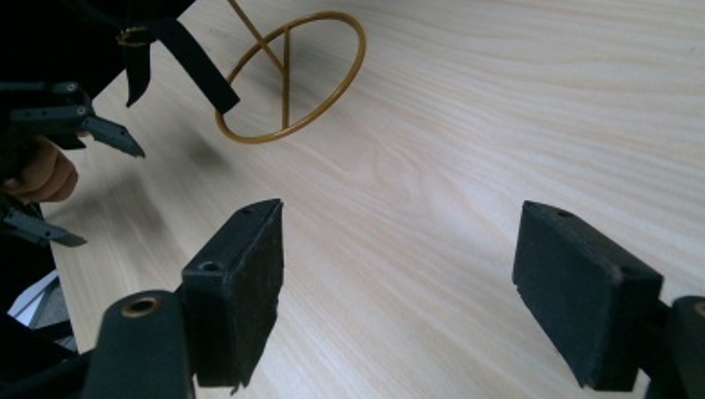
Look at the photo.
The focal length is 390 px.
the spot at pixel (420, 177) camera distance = 0.241 m
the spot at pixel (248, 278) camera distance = 0.075 m
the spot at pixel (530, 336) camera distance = 0.173 m
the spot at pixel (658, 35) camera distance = 0.218 m
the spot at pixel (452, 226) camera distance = 0.216 m
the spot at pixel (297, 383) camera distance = 0.211 m
